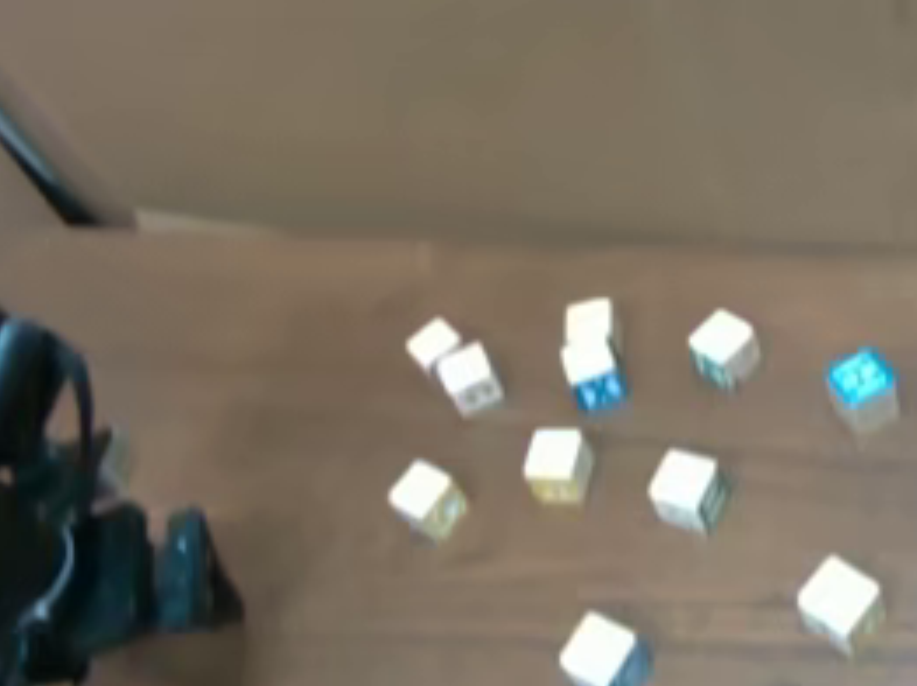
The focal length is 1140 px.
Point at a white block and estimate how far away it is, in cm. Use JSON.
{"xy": [838, 603], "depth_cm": 55.2}
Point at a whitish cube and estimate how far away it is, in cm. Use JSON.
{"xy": [607, 656], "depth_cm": 57.1}
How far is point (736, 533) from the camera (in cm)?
63.0
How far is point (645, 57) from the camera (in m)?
0.690
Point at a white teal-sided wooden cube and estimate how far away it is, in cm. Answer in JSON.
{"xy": [722, 344], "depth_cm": 68.6}
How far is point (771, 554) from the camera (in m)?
0.616
